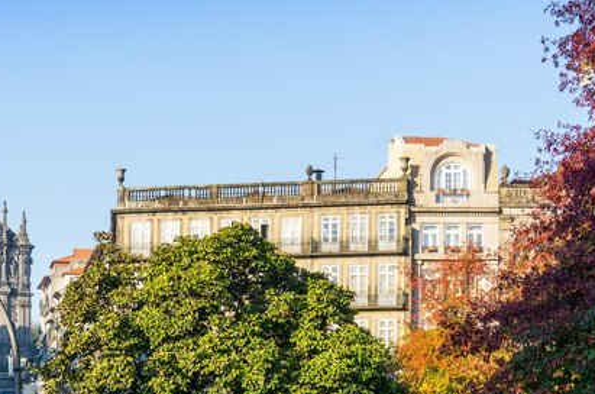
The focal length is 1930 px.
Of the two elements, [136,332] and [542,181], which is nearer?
[542,181]

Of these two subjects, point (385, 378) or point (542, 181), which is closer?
point (542, 181)

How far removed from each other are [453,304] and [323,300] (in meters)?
12.6

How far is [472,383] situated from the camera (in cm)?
4753

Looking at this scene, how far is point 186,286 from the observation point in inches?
2086

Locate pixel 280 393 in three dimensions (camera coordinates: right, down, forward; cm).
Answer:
(-47, 530, 5210)

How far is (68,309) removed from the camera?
177ft

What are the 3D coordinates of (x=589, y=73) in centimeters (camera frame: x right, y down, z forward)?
(574, -243, 3800)

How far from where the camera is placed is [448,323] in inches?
2154

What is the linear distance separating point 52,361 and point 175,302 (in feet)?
12.9

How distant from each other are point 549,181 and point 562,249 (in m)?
1.91

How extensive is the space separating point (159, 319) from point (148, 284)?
1.56 metres

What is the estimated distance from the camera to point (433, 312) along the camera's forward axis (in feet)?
236

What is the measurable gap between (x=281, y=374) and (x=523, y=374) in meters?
12.5

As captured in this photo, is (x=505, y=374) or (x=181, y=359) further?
(x=181, y=359)

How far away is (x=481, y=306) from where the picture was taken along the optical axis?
4698 cm

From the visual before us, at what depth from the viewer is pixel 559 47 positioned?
3849 centimetres

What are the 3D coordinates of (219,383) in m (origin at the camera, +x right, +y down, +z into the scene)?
(-2.10, 4.99, 51.69)

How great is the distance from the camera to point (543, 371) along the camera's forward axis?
40017mm

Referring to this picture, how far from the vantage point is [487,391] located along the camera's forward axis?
142 feet

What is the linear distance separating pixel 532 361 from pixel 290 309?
14390 mm
